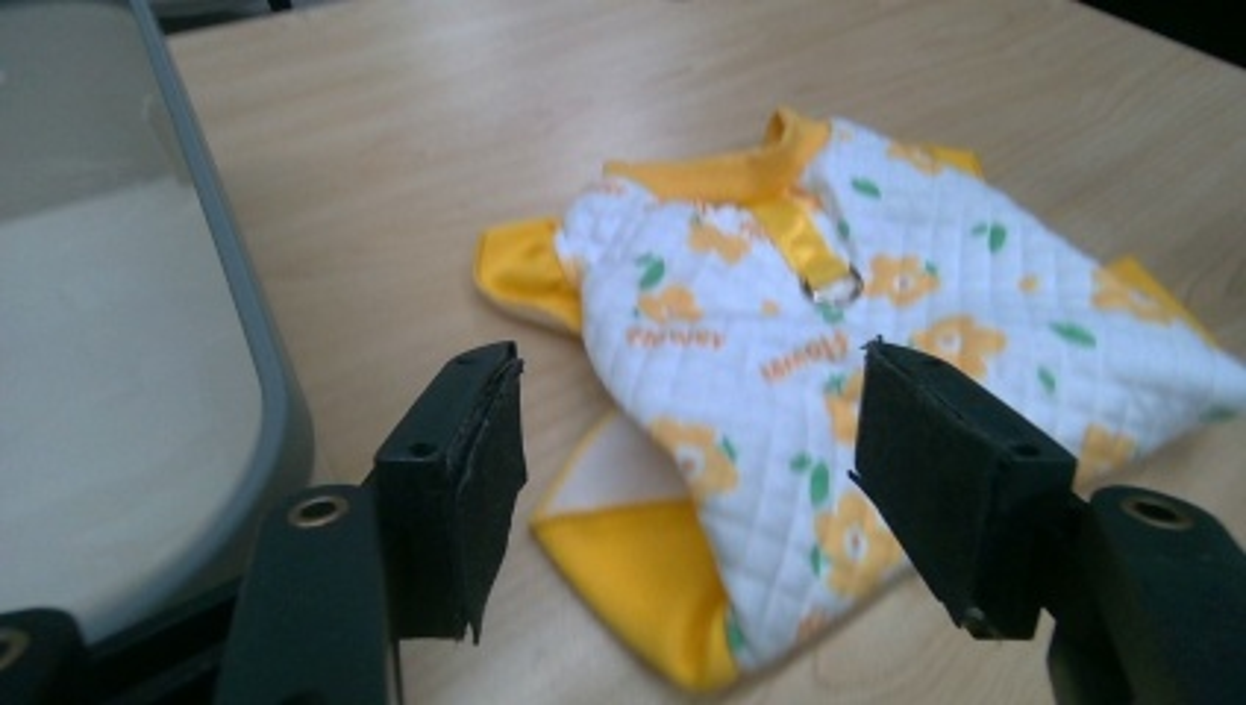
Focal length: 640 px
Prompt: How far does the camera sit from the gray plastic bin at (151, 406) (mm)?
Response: 220 millimetres

